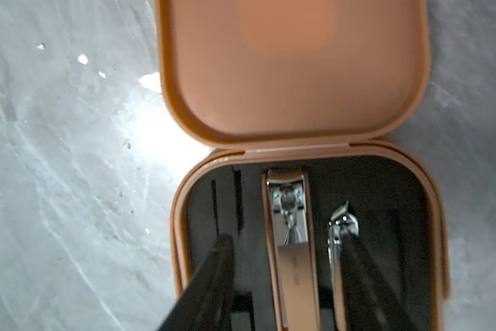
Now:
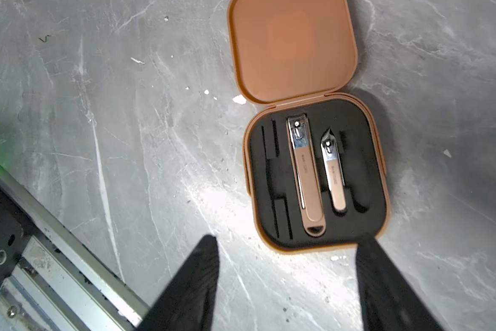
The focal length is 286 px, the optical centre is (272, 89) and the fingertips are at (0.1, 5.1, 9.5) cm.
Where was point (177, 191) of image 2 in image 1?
[36, 241]
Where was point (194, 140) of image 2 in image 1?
[63, 152]
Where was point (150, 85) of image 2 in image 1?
out of view
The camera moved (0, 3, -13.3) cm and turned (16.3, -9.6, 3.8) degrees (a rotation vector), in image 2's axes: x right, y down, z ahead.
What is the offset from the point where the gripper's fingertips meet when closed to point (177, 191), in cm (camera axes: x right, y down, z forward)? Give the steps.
Same point in image 1: (36, 241)
Lens distortion: small
With the camera's turn undone = (36, 241) rotated by (-16.3, 9.6, -3.8) degrees = (81, 354)
Shift in y = 354 - 191 = 163 px
Pixels from centre = 354 - 89 = 265 px
Depth = (focal length × move down - pixels from centre × move ahead) / shift = (286 × 3 - 265 × (-13.3)) / 163 = (858 - (-3524.5)) / 163 = 4382.5 / 163 = 26.9 cm
Right of the camera ≈ -9.0 cm
Down from the camera ≈ 9.0 cm
Offset = (right, down, depth) - fingertips = (-9.0, 9.0, 26.9) - (0.1, 5.1, 9.5) = (-9.1, 3.9, 17.4) cm
Between the fingers? no
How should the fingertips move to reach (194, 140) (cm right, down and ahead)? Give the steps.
Same point in image 1: (63, 152)
Lens distortion: small
With the camera's turn undone = (63, 152) rotated by (-16.3, 9.6, -3.8) degrees = (118, 247)
Shift in y = 247 - 140 = 107 px
Pixels from centre = 247 - 89 = 158 px
Depth = (focal length × move down - pixels from centre × move ahead) / shift = (286 × 3 - 158 × (-13.3)) / 107 = (858 - (-2101.4)) / 107 = 2959.4 / 107 = 27.7 cm
Right of the camera ≈ -7.6 cm
Down from the camera ≈ 4.6 cm
Offset = (right, down, depth) - fingertips = (-7.6, 4.6, 27.7) - (0.1, 5.1, 9.5) = (-7.7, -0.5, 18.2) cm
Between the fingers? no
